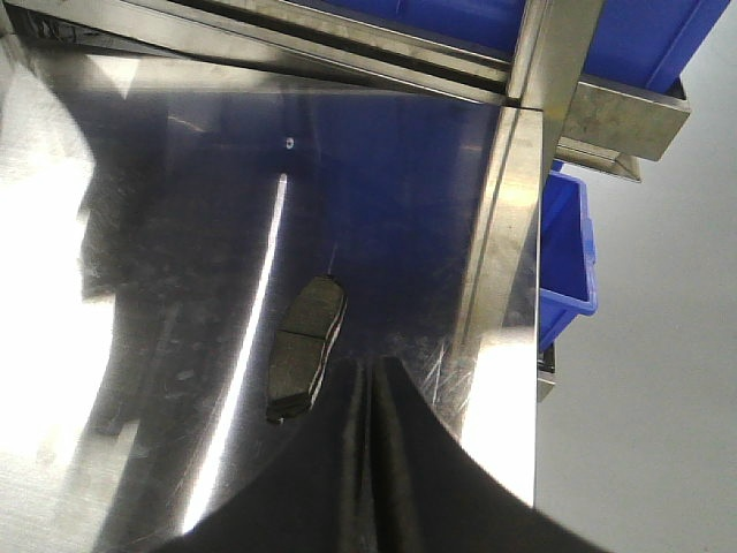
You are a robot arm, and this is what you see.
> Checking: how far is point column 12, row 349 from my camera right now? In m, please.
I'd say 0.360 m.
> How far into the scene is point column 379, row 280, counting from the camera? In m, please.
The camera is 0.415 m from point column 379, row 280.
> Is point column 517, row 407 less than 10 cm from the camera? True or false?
False.
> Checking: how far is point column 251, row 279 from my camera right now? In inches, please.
Point column 251, row 279 sits about 16.1 in away.
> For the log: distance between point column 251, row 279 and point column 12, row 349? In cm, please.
Roughly 15.4 cm.
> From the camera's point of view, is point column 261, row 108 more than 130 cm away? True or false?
False.
